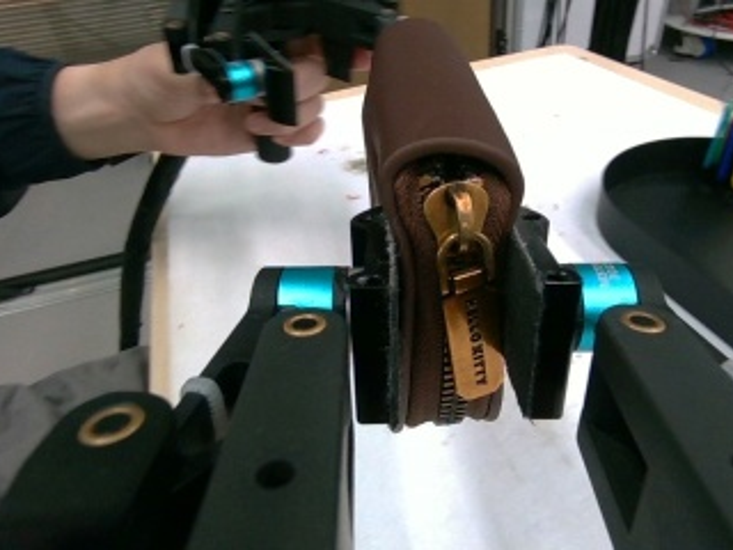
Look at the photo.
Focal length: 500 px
Input: how far away is the surface at (498, 163) from the camera in this shot
(in inches) Roughly is fine. Spell it out.
Output: Four inches.
Input: distance from camera to the surface at (92, 24)? (in inches) Roughly is fine. Spell it out.
Output: Seventy-five inches.
Input: camera to the surface at (603, 95) distance pls
(in inches) Roughly is fine. Spell it out.
Output: Twenty inches.
Input: camera to the surface at (85, 308) distance pls
(in inches) Roughly is fine. Spell it out.
Output: Fifty-five inches.
Input: Checking: how far is the surface at (708, 74) from my camera right now? (in inches) Roughly is fine. Spell it out.
Output: Eighty-eight inches.
